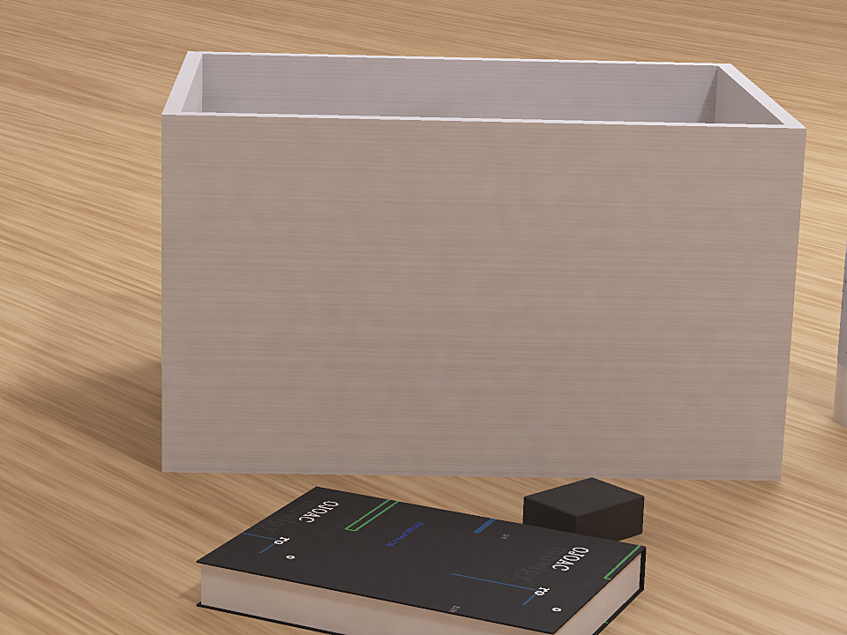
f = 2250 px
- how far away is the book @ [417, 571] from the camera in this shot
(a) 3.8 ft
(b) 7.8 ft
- a
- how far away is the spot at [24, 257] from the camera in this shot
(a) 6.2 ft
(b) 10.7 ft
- a
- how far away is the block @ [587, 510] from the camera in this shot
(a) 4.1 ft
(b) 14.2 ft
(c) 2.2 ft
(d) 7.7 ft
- a
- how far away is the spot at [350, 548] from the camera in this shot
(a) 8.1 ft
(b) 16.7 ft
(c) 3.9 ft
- c
